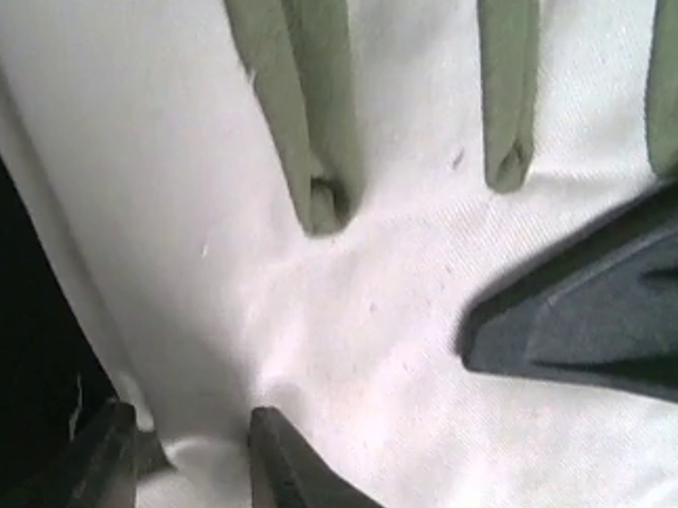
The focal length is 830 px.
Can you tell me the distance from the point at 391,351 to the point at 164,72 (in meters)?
0.071

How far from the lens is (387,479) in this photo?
6.78 inches

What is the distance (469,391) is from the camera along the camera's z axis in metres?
0.175

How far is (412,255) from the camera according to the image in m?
0.155

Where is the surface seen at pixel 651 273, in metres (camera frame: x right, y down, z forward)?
(0.058, 0.004, 0.167)

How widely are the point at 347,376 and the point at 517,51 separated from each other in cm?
6.4

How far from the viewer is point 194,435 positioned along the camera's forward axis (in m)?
0.145

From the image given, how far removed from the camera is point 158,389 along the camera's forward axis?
0.458 ft

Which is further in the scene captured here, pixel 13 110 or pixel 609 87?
pixel 609 87

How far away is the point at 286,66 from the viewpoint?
12.8 cm

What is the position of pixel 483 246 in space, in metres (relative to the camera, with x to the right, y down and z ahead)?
(0.026, -0.001, 0.162)

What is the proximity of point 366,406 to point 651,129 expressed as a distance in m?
0.074

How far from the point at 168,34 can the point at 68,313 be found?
4.8 cm

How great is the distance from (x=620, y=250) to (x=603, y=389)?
4.2 cm

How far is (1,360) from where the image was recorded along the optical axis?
0.126m

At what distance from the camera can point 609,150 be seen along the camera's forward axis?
16.4 centimetres

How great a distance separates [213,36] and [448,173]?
5.0 centimetres

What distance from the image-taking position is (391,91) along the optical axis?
0.455 ft

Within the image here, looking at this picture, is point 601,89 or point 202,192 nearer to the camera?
point 202,192

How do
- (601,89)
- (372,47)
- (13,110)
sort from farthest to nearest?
(601,89) → (372,47) → (13,110)

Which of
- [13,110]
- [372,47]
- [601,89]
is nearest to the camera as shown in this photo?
[13,110]

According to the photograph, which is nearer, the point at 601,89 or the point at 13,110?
the point at 13,110

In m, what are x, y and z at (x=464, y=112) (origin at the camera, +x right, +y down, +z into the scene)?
(0.021, -0.024, 0.147)
